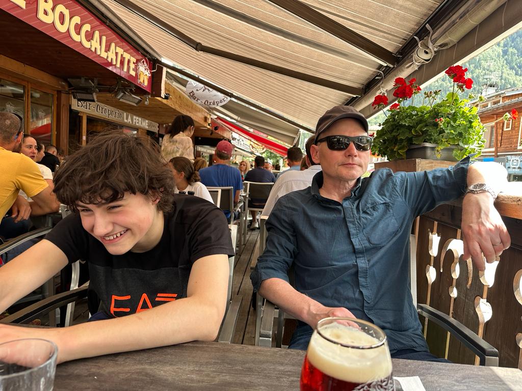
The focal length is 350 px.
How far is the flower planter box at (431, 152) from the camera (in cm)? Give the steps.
Opposite edges: (407, 150), (454, 153)
True span ≈ 30.3 cm
Apparent span = √((454 − 407)² + (153 − 150)²) = 47 px
Distance = focal length × true span / apparent span = 350 × 30.3 / 47 = 225.6 cm
